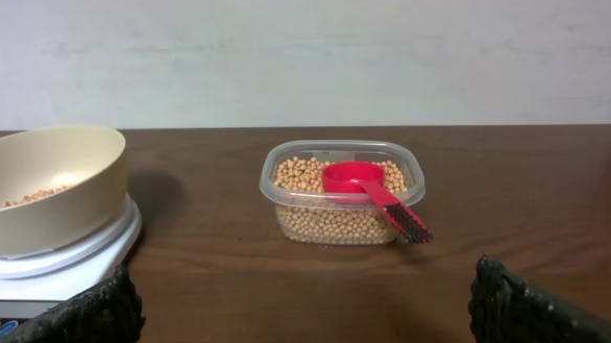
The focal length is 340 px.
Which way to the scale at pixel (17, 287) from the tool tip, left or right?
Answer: left
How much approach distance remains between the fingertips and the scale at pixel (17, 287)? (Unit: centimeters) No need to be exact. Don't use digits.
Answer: fifteen centimetres
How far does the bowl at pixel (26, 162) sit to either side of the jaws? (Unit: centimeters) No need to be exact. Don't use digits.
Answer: left: thirty centimetres
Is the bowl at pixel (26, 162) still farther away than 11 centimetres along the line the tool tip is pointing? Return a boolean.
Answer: true
